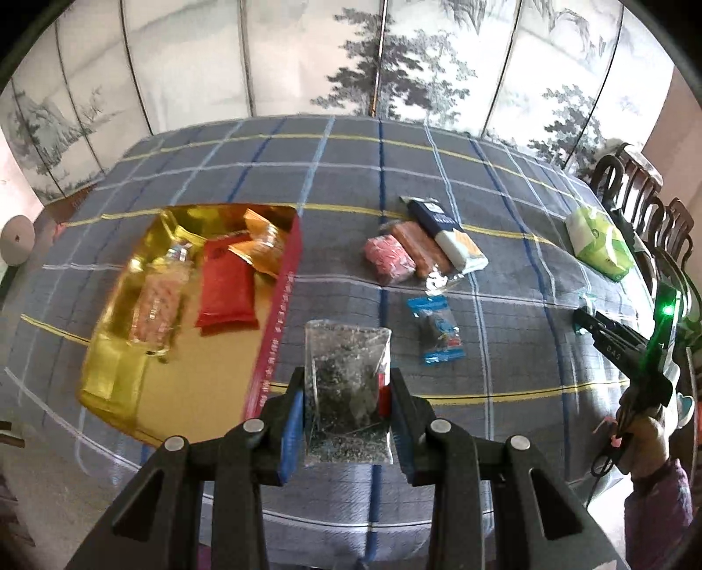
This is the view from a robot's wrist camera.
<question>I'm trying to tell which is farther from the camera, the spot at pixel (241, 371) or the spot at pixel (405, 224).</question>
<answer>The spot at pixel (405, 224) is the more distant one.</answer>
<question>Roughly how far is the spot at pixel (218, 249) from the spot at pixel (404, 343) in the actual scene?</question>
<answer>Around 0.21 meters, point to point.</answer>
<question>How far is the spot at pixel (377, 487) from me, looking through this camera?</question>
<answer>Around 0.17 meters.</answer>
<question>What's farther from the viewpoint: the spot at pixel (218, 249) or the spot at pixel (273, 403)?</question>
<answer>The spot at pixel (218, 249), it's more distant.</answer>
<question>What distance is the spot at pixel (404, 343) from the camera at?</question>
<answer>Roughly 0.23 meters.</answer>
